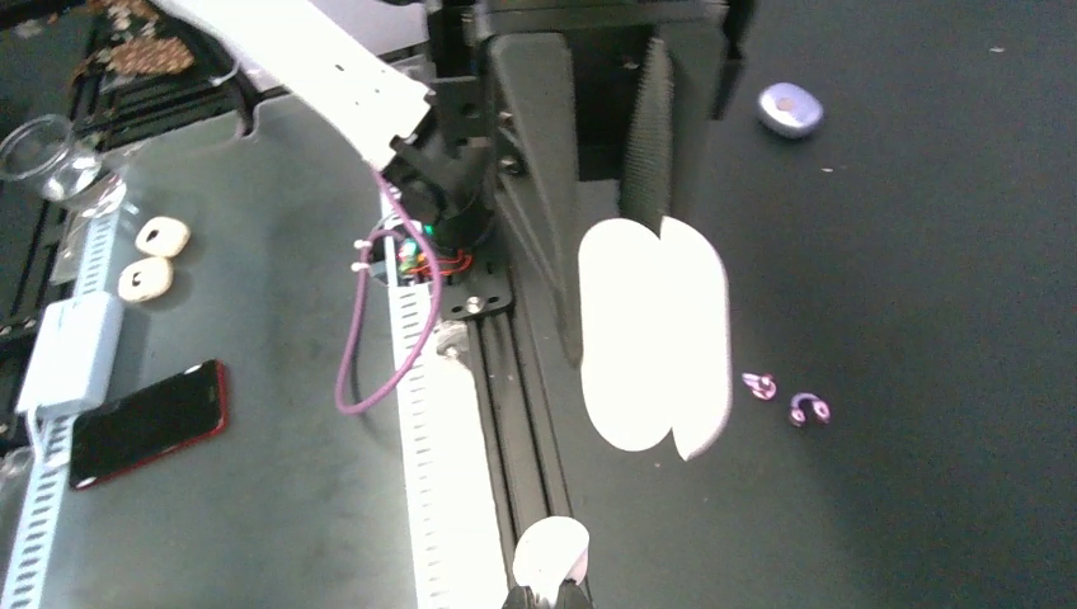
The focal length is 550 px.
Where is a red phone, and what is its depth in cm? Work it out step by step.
Pixel: (169, 415)
Edge pixels: (71, 456), (224, 392)
Apparent span = √((224 - 71)² + (456 - 392)²) = 166 px
Actual span ≈ 15.9 cm
Depth = focal length × actual span / apparent span = 550 × 15.9 / 166 = 52.7 cm
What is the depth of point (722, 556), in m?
0.393
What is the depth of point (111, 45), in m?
0.843
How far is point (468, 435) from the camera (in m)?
0.464
